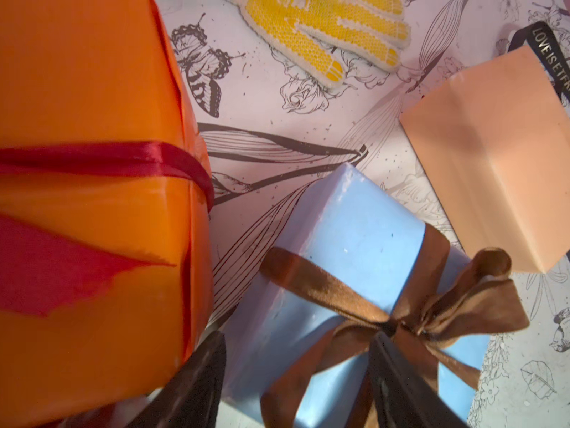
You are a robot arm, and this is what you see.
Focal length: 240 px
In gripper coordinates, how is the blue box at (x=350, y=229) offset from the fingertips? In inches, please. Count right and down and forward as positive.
[+1.1, -0.8, +1.9]
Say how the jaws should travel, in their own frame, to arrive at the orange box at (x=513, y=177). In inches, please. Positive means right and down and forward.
[+7.0, -0.9, +4.9]
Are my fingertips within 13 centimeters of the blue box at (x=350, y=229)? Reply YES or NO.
YES.
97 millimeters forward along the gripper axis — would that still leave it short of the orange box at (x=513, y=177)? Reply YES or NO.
YES.
